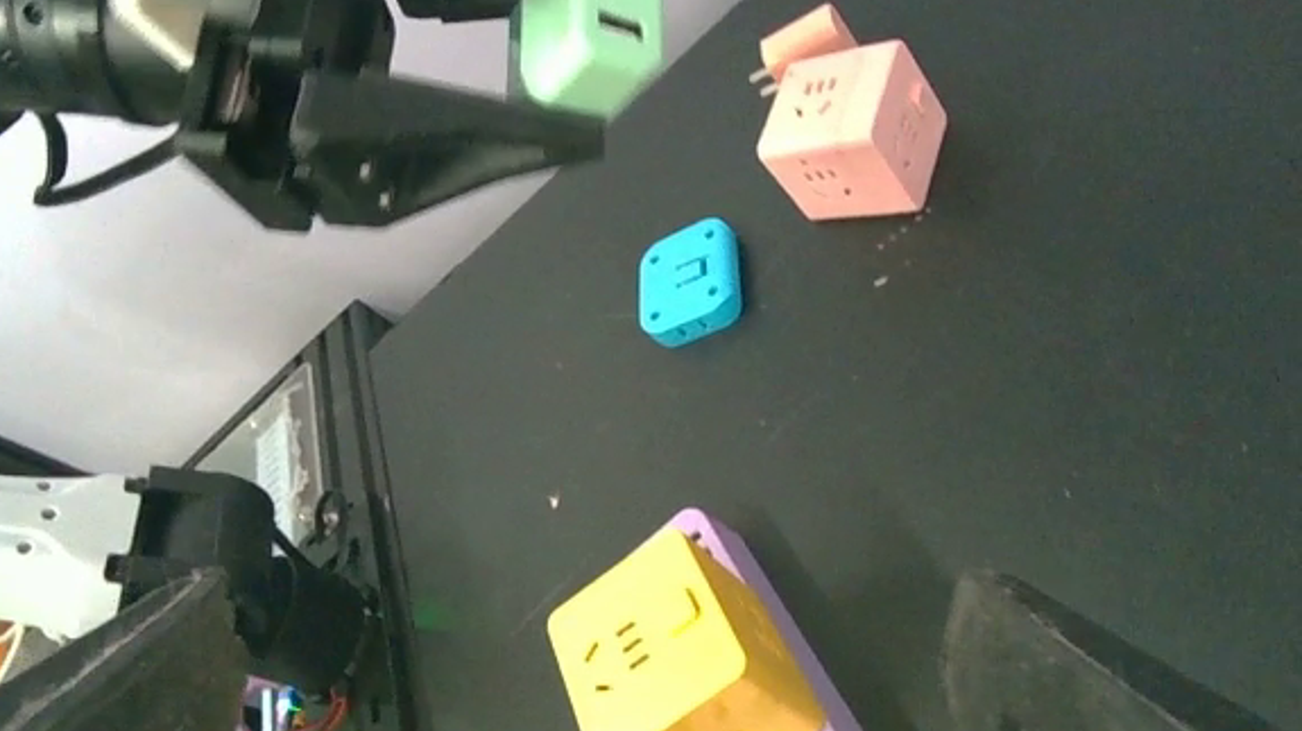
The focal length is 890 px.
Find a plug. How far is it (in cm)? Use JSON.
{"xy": [852, 136], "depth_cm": 38.7}
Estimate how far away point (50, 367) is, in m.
0.740
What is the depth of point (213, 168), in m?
0.216
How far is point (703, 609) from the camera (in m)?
0.276
